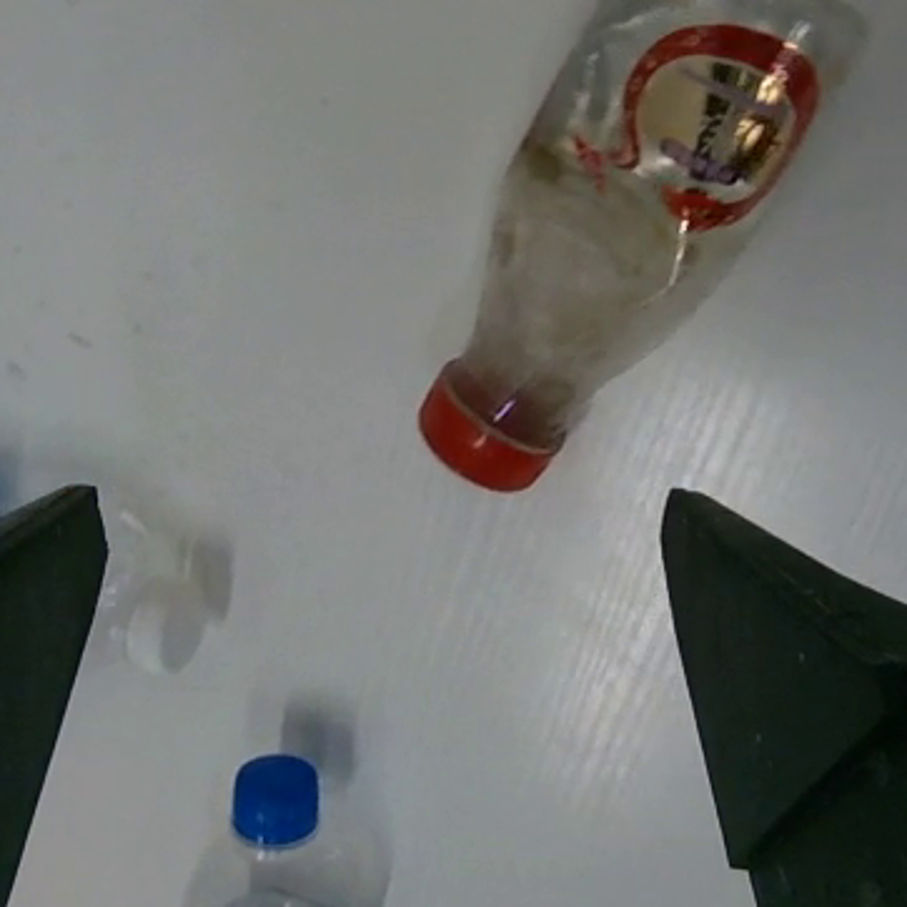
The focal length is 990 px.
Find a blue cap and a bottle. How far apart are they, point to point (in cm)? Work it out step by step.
Blue cap: at (276, 785), depth ≈ 33.5 cm
Bottle: at (271, 903), depth ≈ 34.4 cm
Offset across the image ≈ 4.6 cm
Depth offset = 34.4 - 33.5 = 0.9 cm
Distance = √(offset across the image² + depth offset²) = √(4.6² + 0.9²) = 4.7 cm
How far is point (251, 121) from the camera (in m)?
0.322
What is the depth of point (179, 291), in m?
0.348
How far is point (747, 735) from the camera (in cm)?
11.0
